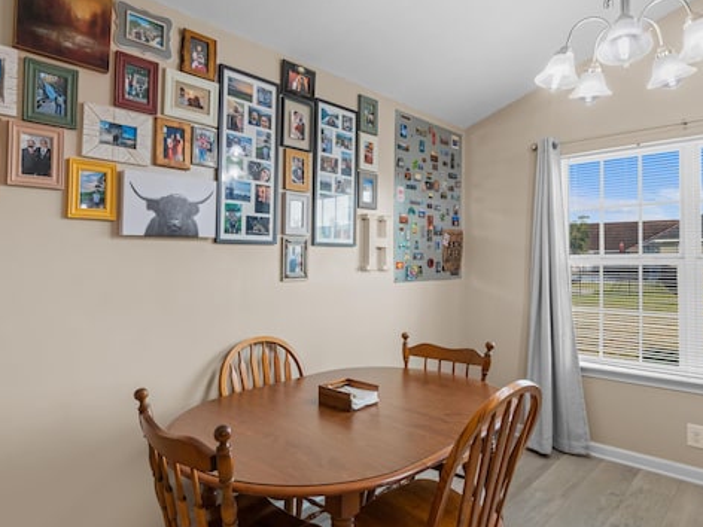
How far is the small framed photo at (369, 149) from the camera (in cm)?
283.6
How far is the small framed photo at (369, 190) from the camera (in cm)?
282.4
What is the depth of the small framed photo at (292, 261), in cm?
238.9
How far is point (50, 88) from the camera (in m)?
1.609
